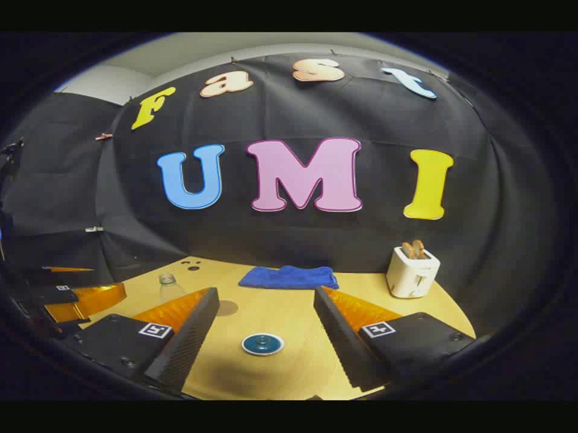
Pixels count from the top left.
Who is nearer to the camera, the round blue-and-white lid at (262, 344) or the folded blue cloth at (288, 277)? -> Going with the round blue-and-white lid.
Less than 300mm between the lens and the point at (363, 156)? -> no
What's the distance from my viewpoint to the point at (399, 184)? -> I'd estimate 577mm.
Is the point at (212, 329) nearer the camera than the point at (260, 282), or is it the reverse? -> The point at (212, 329), it seems.
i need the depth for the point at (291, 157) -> It's roughly 629mm from the lens.
